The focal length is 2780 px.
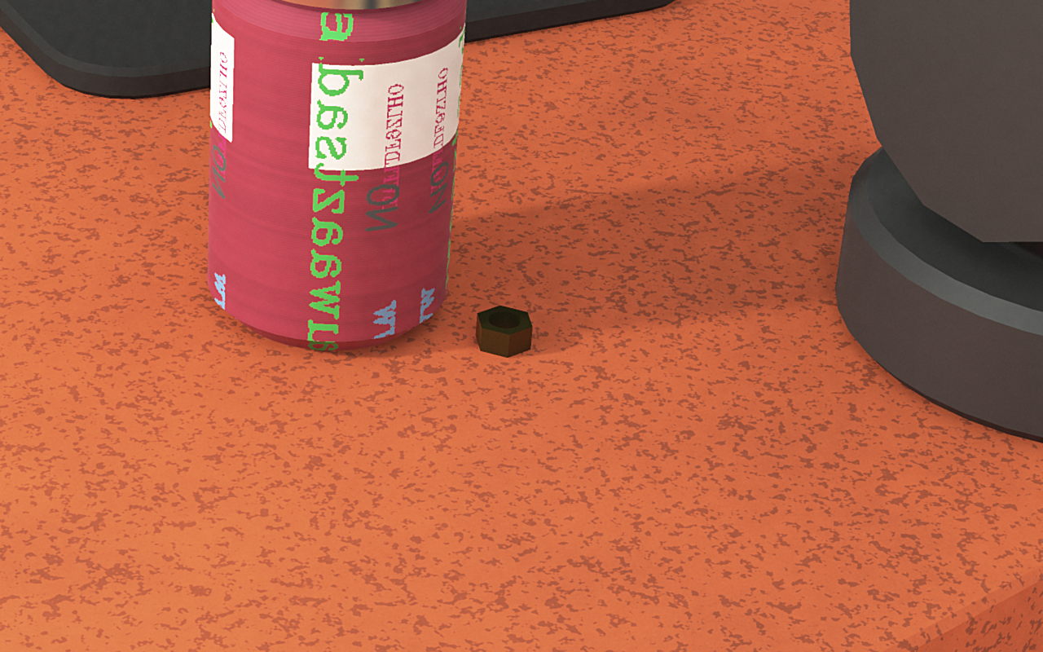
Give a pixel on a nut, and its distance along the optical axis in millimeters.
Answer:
[503, 331], 686 millimeters

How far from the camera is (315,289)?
67.0cm

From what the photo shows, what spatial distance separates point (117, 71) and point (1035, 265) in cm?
27.4

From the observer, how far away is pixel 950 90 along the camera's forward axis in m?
0.66

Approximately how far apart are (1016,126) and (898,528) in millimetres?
98

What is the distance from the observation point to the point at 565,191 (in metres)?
0.77

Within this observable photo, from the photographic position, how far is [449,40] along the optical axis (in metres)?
0.66

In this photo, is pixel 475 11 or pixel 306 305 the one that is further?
pixel 475 11

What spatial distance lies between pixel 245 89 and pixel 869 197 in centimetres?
16.2

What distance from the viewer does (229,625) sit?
1.917ft

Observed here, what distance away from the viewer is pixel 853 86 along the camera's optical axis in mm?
844

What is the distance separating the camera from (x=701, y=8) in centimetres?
88.8

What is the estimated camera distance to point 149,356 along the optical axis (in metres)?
0.68

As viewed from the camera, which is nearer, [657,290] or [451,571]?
[451,571]

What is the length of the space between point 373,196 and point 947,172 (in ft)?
0.45

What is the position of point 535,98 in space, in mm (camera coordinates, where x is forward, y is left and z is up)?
(821, -4, 67)

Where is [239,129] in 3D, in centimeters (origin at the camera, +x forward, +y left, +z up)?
(65.9, 6.7, 4.7)

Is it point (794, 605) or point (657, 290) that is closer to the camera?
point (794, 605)
